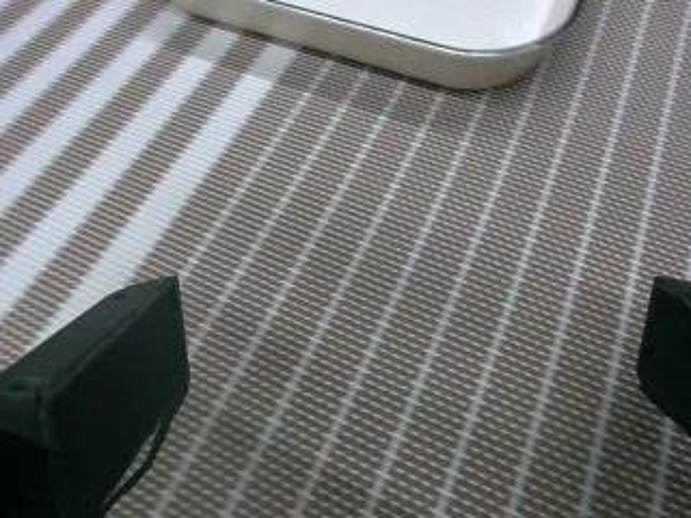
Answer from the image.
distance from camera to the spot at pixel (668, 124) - 13.1 cm
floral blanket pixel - Not found
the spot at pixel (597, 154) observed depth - 12.8 cm
